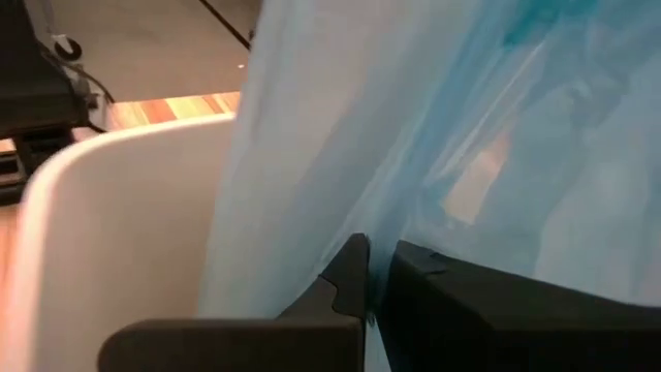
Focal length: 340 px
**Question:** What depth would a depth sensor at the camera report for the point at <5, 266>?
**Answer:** In this image, the depth of the point at <5, 266> is roughly 33 centimetres.

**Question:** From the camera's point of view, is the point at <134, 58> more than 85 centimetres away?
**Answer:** yes

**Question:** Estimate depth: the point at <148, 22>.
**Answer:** The camera sees the point at <148, 22> at a depth of 233 centimetres.

